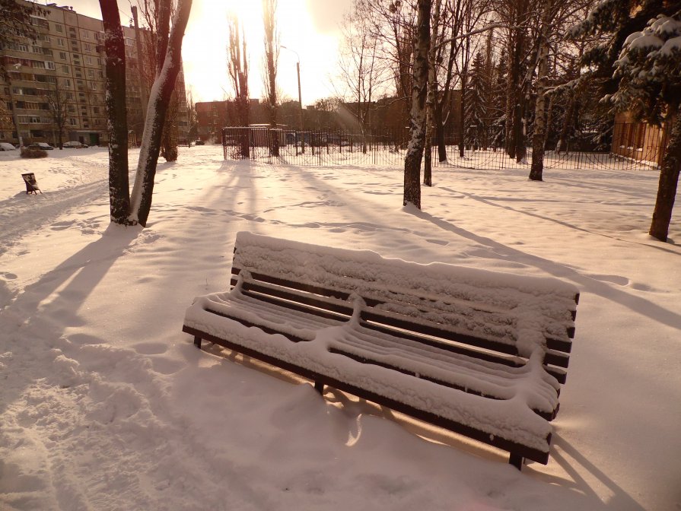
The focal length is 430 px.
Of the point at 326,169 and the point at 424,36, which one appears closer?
the point at 424,36

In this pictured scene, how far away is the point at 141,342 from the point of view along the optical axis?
396 cm

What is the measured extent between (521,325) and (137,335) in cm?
342

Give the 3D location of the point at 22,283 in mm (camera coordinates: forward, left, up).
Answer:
(5594, 4139, -361)

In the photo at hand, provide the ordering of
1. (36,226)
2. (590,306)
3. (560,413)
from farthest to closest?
(36,226) > (590,306) > (560,413)

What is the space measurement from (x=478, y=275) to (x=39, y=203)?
541 inches

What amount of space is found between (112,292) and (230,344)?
8.48 ft

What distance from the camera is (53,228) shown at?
873 centimetres

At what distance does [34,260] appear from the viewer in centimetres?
658

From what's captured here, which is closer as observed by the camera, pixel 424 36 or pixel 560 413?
pixel 560 413

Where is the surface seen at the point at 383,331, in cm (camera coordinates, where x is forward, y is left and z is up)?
(320, -32, -56)

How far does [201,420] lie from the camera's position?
9.50 ft

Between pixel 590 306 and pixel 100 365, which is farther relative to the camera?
pixel 590 306

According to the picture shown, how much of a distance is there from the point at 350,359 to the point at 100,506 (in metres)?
1.59

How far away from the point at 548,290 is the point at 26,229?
32.7ft

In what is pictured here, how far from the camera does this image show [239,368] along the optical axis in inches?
140

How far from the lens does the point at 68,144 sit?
61281 millimetres

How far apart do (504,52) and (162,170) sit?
2290 centimetres

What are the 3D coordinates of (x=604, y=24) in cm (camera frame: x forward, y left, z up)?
(741, -455, 398)

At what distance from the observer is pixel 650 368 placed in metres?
3.44

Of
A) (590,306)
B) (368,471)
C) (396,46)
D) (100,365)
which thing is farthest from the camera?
(396,46)

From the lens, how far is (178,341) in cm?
403

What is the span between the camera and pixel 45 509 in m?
2.23
